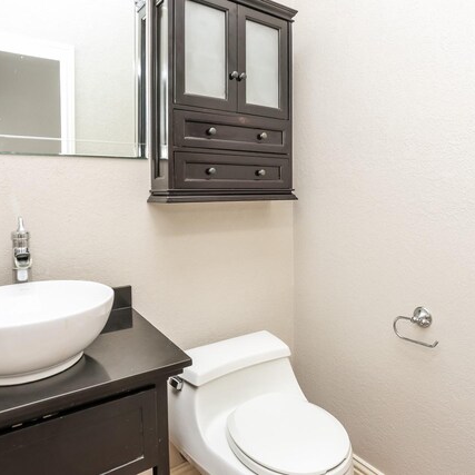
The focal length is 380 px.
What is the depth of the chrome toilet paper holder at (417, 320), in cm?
130.5
